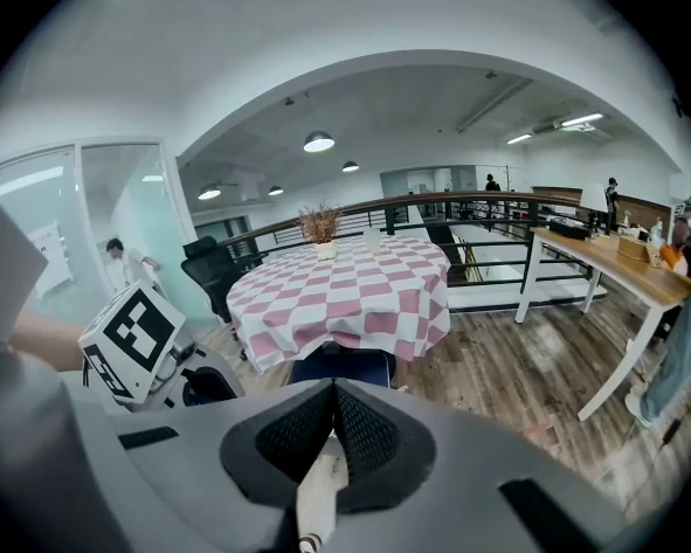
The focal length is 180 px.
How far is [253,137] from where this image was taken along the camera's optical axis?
330.5 centimetres

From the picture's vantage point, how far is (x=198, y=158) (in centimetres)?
308.7

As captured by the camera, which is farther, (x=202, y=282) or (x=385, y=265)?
(x=202, y=282)

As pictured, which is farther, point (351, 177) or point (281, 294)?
point (351, 177)

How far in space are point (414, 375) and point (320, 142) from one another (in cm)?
318.5

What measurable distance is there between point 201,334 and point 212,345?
0.44 meters

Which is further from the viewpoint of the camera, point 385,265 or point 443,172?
point 443,172

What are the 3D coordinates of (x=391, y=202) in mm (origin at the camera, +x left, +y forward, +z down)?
(-337, 1249, -546)

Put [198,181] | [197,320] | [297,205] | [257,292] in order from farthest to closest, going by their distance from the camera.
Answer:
1. [297,205]
2. [198,181]
3. [197,320]
4. [257,292]

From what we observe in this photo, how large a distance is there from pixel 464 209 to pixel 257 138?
6.82 metres

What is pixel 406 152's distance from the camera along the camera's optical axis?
4701 mm

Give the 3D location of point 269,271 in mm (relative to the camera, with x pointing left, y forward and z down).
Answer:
(383, 846, -27)

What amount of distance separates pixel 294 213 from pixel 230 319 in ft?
17.70

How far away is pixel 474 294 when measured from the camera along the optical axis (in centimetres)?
144.9

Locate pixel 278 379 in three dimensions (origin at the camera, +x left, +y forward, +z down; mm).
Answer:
(471, 1081, 727)

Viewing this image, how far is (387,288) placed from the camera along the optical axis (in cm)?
46.8

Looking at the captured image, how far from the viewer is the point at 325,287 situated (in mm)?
548

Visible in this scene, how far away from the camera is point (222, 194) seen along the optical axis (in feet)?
12.84

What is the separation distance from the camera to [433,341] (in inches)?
23.52

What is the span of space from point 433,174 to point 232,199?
6.35 metres

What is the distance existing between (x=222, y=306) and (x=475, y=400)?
1771 mm

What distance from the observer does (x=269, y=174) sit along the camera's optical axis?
5.17 m

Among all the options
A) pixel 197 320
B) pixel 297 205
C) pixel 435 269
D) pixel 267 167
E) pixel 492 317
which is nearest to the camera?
pixel 435 269
